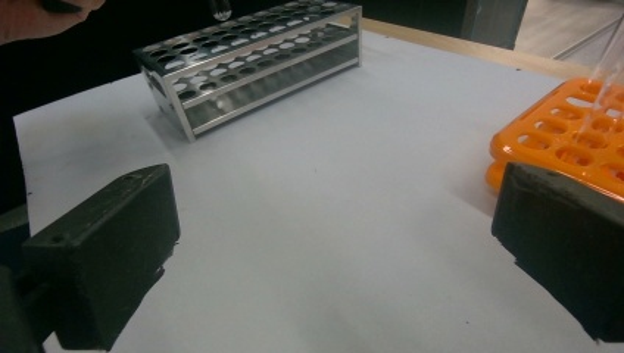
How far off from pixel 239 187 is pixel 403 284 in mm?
151

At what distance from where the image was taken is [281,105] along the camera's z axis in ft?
1.204

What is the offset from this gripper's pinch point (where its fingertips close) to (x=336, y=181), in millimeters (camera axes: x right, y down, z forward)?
(11, -2, 151)

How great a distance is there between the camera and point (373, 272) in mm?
197

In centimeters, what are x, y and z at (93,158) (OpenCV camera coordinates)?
(-22.4, -1.9, 32.7)

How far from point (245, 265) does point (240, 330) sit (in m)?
0.043

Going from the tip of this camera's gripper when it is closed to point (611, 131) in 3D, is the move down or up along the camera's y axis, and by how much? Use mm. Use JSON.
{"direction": "up", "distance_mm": 34}

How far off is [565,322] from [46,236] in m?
0.218

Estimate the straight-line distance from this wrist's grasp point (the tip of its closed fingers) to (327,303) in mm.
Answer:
99

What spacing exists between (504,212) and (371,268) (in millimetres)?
129

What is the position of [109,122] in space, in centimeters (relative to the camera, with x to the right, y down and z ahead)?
(-24.2, -6.4, 38.0)

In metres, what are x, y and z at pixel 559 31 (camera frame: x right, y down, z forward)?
(1.690, -0.986, 2.161)

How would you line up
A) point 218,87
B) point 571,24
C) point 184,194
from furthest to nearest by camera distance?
point 571,24 > point 218,87 > point 184,194

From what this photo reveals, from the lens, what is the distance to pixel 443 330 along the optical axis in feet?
0.550

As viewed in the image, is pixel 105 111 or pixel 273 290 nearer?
pixel 273 290

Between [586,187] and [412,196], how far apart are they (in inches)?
6.92

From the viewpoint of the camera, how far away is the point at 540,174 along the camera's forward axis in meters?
0.074

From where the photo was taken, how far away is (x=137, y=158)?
318 mm

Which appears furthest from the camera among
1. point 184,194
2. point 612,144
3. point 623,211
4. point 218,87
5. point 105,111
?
point 105,111

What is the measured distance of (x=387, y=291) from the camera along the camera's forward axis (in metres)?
0.187

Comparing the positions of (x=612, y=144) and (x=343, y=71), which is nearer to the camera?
(x=612, y=144)

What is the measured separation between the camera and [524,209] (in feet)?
0.246

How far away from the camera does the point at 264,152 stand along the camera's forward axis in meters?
0.303

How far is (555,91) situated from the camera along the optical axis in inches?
9.59

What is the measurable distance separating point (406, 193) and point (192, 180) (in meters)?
0.183

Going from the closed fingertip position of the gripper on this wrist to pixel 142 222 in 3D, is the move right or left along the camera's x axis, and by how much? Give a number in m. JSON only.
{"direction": "left", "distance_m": 0.047}
